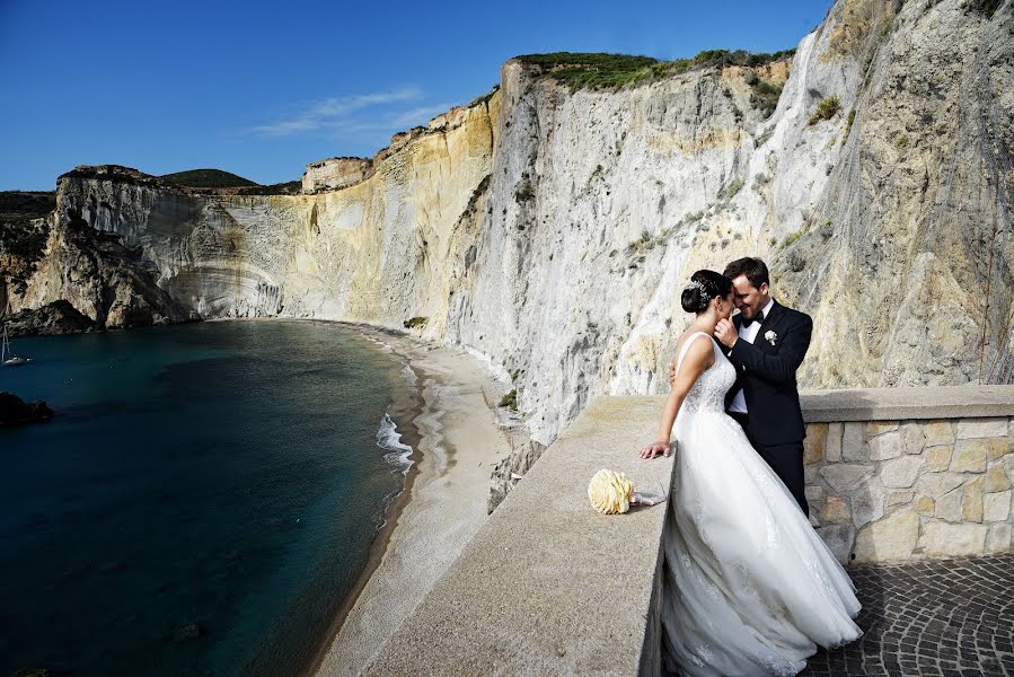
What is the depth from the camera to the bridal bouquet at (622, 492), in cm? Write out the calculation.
Edge pixels: (587, 484), (664, 501)
Physical span across the line of sight ≈ 37.1 cm
Apparent span = √((664 − 587)² + (501 − 484)²) = 79 px
Focal length ≈ 580 px
Depth = focal length × physical span ÷ apparent span = 580 × 37.1 ÷ 79 = 272.4 cm
